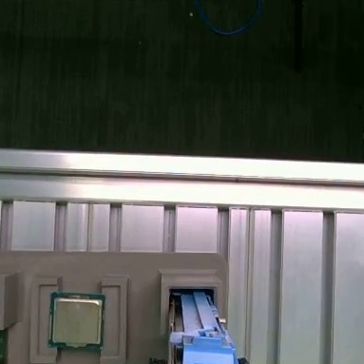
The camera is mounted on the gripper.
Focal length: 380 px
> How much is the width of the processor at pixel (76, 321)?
0.04 meters
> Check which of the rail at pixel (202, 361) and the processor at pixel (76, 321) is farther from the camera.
the processor
